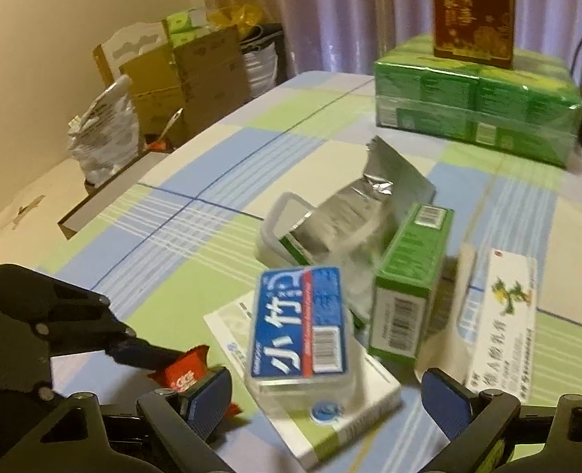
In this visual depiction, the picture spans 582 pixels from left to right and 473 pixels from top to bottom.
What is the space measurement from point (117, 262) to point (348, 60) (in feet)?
4.386

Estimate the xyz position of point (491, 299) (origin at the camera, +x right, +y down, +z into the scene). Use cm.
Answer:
(12.8, 3.7, 21.0)

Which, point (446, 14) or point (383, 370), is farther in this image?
point (446, 14)

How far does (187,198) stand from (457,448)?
0.386 meters

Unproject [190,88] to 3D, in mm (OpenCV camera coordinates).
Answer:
(-321, -474, 1086)

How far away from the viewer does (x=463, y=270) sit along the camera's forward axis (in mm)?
262

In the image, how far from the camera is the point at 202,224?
1.197 ft

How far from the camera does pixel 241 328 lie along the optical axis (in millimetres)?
226

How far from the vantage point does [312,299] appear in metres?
0.196

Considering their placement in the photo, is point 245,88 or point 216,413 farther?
point 245,88

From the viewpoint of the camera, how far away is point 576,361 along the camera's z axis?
0.601ft

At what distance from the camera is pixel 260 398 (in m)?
0.184

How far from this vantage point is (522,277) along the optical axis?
21.8 centimetres

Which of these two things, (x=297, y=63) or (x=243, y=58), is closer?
(x=243, y=58)

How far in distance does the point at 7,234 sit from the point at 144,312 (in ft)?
3.953

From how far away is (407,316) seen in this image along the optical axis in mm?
175

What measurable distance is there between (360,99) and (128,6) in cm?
148.2

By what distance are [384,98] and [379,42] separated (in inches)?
40.52

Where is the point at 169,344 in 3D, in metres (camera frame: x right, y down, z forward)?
(-0.090, 0.077, 0.254)

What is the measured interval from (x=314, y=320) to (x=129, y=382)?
14.9 cm

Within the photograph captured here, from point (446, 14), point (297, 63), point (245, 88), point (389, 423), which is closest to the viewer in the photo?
point (389, 423)

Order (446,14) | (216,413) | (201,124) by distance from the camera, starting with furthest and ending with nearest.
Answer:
(201,124), (446,14), (216,413)

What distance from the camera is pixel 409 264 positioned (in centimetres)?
18.1
